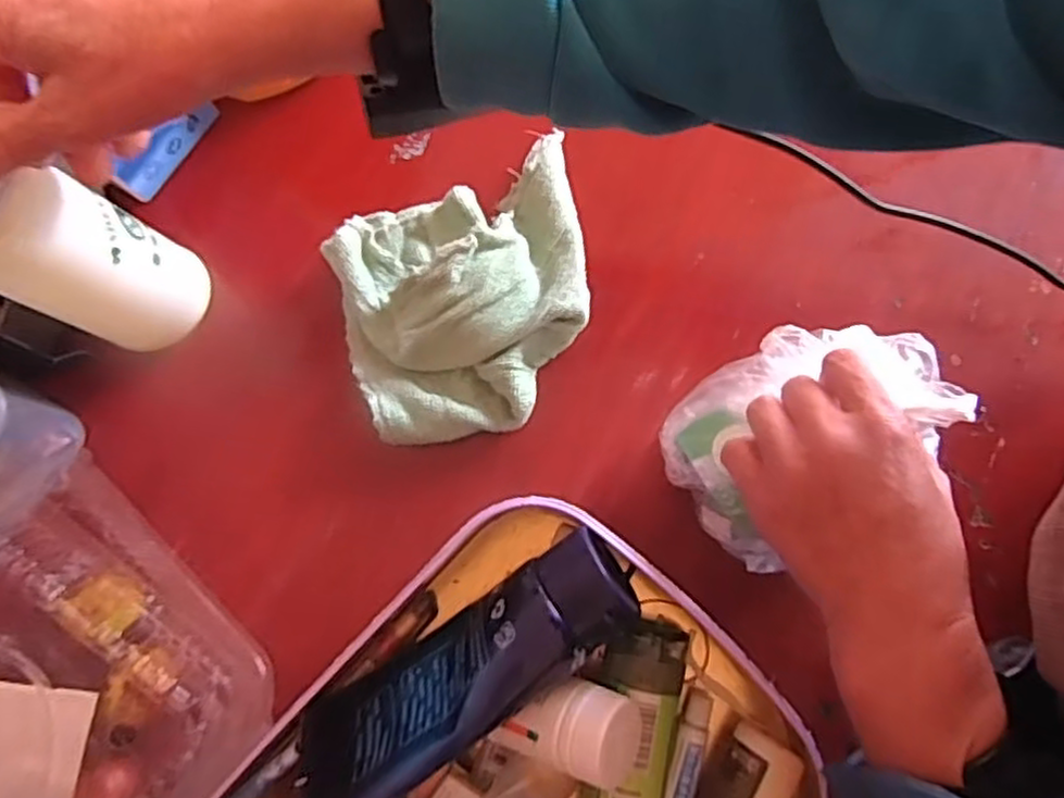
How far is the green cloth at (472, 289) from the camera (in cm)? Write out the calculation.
Opposite edges: (451, 188), (512, 432)
Actual size: about 14.4 cm
Size in the image = sqrt((512 - 451)^2 + (432 - 188)^2) = 252 px
Focal length: about 760 px
Distance = focal length * actual size / size in the image = 760 * 14.4 / 252 = 43.4 cm
